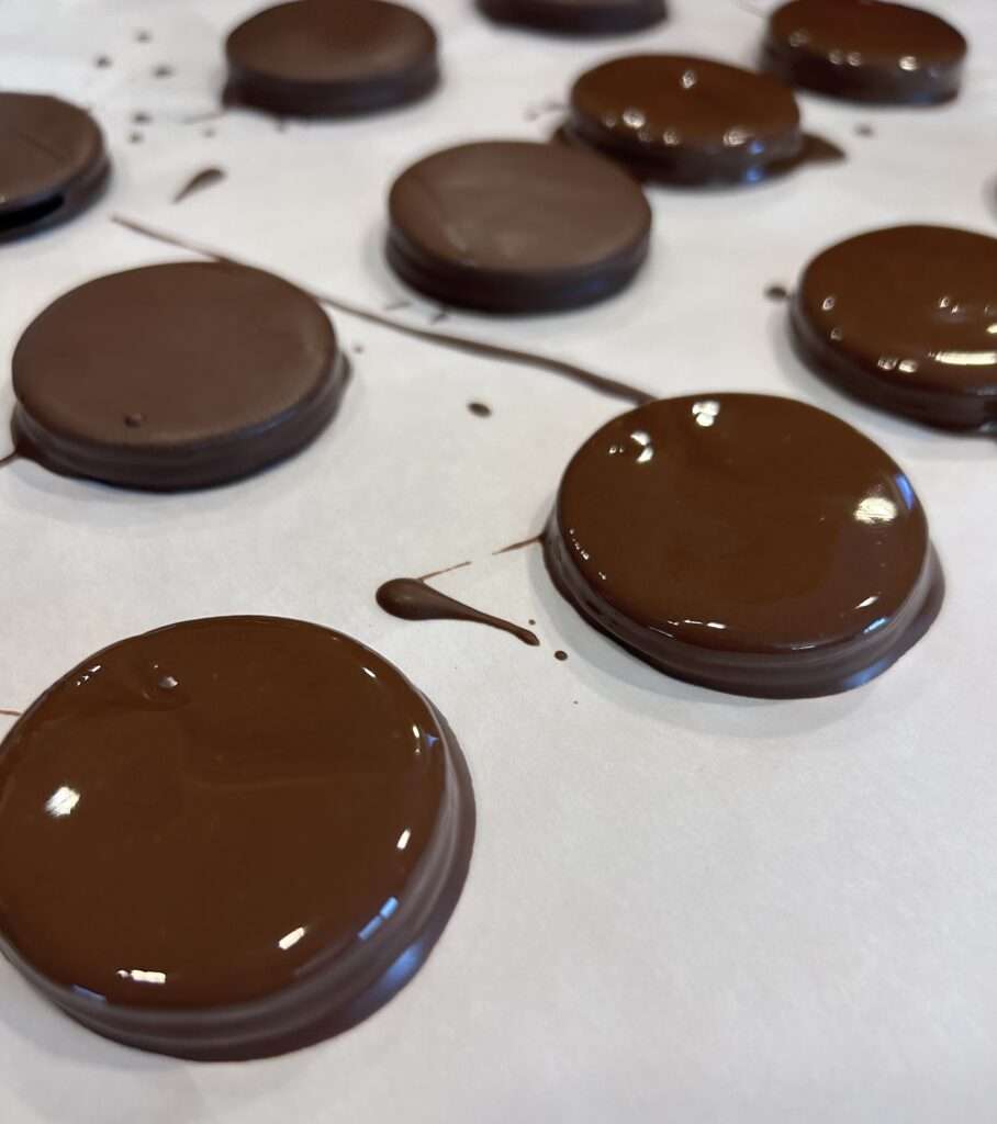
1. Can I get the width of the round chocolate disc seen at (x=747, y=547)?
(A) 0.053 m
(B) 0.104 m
A
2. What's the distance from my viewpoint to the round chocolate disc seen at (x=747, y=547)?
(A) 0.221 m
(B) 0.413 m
A
